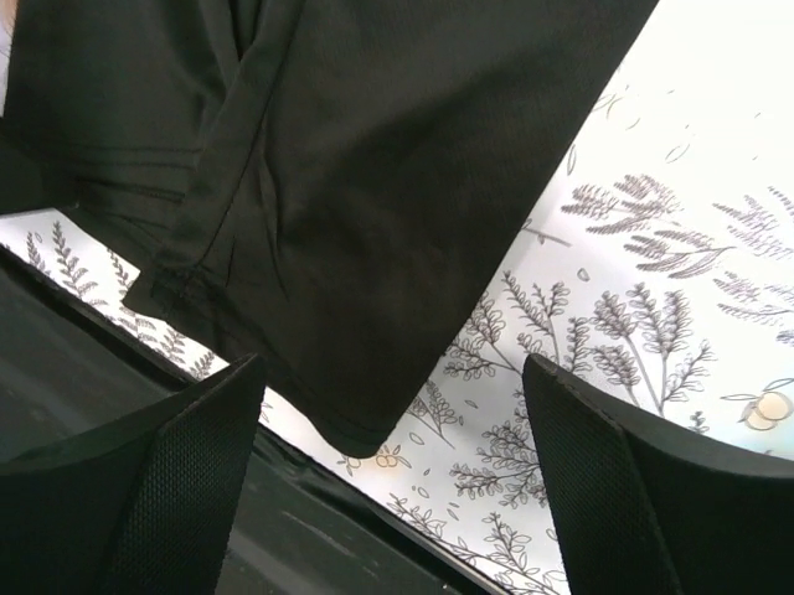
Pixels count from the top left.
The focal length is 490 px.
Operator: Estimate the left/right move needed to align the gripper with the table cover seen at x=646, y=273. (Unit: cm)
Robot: Right: 7.8 centimetres
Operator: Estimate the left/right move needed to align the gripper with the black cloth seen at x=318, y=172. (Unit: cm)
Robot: Left: 2.7 centimetres
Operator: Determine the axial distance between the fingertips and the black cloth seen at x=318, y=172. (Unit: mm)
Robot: Around 65 millimetres
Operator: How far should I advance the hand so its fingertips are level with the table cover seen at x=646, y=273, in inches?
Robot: Around 0.8 inches
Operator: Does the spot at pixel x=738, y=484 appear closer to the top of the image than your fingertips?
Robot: No
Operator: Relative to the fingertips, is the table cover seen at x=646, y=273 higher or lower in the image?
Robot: Higher
